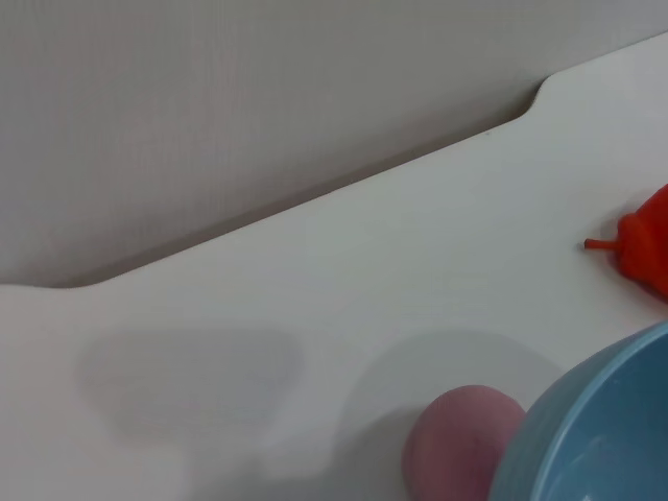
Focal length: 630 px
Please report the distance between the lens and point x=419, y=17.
0.346 m
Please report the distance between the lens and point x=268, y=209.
0.410 m
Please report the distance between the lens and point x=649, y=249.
0.363 m
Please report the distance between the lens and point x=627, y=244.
0.373 m
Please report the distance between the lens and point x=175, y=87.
0.294 m
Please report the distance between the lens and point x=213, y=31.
0.280 m
